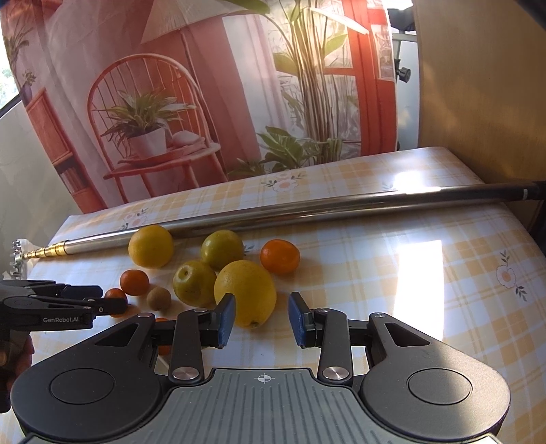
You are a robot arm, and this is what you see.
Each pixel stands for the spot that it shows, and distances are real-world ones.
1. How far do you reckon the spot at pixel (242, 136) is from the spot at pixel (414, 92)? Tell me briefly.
I'd say 0.566 meters.
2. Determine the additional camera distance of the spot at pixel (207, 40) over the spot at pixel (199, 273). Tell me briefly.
Approximately 0.230 meters.
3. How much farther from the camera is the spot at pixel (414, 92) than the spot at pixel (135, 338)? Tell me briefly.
The spot at pixel (414, 92) is 0.524 meters farther back.
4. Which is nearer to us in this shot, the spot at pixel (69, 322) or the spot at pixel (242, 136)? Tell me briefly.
The spot at pixel (69, 322), it seems.
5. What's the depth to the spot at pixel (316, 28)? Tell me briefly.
Roughly 0.422 meters from the viewpoint.
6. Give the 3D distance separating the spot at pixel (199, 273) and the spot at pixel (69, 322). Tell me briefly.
I get 0.134 meters.
